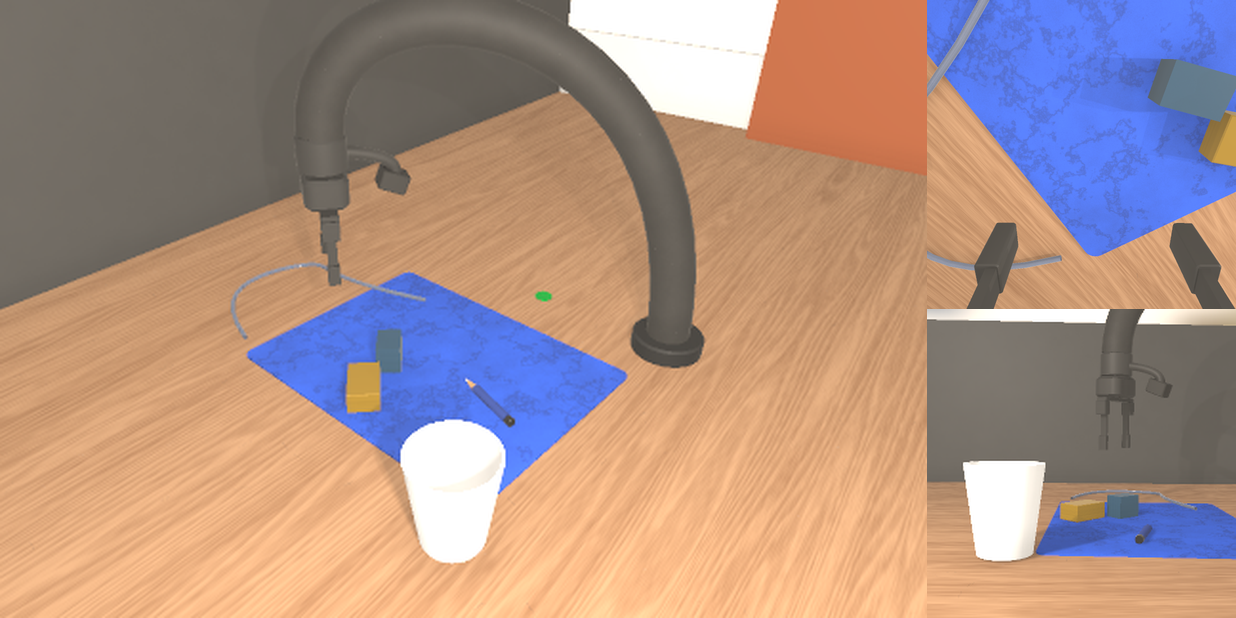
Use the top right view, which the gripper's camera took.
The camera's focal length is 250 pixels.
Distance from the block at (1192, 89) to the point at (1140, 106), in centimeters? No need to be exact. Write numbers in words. five centimetres
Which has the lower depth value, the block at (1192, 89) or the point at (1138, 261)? the block at (1192, 89)
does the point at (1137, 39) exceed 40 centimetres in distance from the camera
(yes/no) no
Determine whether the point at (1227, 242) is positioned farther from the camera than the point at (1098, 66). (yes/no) yes
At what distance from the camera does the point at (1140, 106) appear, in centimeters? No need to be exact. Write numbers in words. twenty centimetres
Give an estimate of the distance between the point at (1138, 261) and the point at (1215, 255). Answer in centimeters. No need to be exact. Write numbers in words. eight centimetres
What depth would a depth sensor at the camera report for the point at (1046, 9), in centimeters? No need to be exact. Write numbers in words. seventeen centimetres
